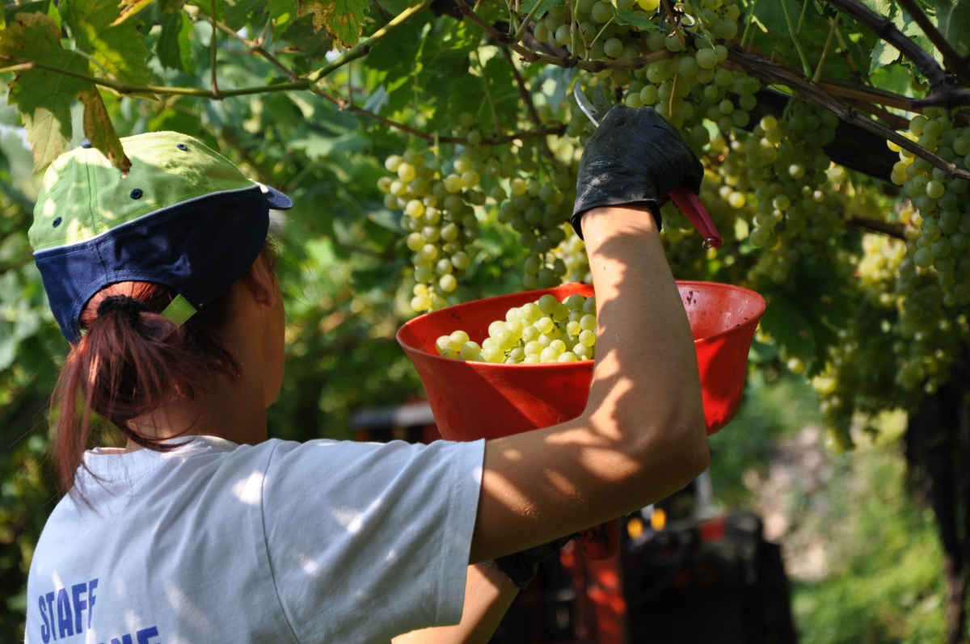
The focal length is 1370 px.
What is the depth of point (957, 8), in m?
1.30
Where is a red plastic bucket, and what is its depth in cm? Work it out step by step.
Location: (568, 383)
Endpoints: (423, 380), (752, 337)
Apparent span = √((752 - 423)² + (380 - 337)²) = 332 px
Physical span ≈ 29.9 cm
Distance from the camera = focal length · physical span / apparent span = 1370 · 29.9 / 332 = 123.4 cm
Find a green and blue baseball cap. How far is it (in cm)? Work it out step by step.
Location: (146, 223)
Endpoints: (30, 242), (292, 202)
Apparent span = √((292 - 30)² + (242 - 202)²) = 265 px
Physical span ≈ 23.7 cm
Distance from the camera = focal length · physical span / apparent span = 1370 · 23.7 / 265 = 122.5 cm
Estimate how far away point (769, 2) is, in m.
1.45
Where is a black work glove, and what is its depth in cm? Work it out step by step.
Location: (634, 164)
Endpoints: (576, 187), (685, 143)
Apparent span = √((685 - 576)² + (187 - 143)²) = 118 px
Physical span ≈ 10.2 cm
Distance from the camera = focal length · physical span / apparent span = 1370 · 10.2 / 118 = 118.4 cm
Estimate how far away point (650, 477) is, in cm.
104.7
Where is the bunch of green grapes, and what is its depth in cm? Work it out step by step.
Location: (791, 190)
Endpoints: (784, 281), (795, 103)
Apparent span = √((795 - 784)² + (281 - 103)²) = 178 px
Physical span ≈ 21.1 cm
Distance from the camera = focal length · physical span / apparent span = 1370 · 21.1 / 178 = 162.4 cm
